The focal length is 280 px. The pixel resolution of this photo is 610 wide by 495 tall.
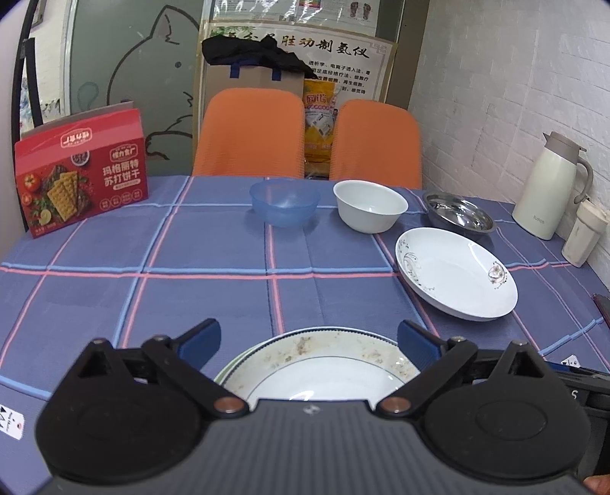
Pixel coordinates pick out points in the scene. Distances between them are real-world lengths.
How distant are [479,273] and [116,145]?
0.577 metres

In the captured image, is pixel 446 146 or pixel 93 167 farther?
pixel 446 146

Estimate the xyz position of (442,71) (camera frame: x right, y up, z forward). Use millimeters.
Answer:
(580, 829, 1010)

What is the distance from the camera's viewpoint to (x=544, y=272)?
409 millimetres

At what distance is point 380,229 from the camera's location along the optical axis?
407 millimetres

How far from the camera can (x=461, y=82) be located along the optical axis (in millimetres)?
897

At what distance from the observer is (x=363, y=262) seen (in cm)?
36.1

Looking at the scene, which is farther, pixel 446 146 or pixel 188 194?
pixel 446 146

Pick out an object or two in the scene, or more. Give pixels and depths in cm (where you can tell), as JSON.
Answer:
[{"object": "gold-rimmed plate", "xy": [317, 365], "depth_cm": 21.4}, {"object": "white bowl", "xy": [369, 206]}, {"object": "blue bowl", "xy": [284, 202]}, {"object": "steel bowl", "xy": [459, 215]}, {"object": "green-edged plate", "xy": [224, 373]}]

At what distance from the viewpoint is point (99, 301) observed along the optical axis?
235 millimetres

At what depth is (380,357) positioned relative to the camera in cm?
21.9

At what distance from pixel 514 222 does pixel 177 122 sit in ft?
4.974

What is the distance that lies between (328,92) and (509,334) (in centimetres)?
130.1

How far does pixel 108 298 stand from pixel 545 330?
54.5 centimetres

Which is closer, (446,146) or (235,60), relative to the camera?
(235,60)

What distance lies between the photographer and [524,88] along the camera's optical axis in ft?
1.969

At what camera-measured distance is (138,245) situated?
32.1cm

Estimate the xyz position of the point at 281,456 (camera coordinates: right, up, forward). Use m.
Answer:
(-0.006, -0.039, 0.044)
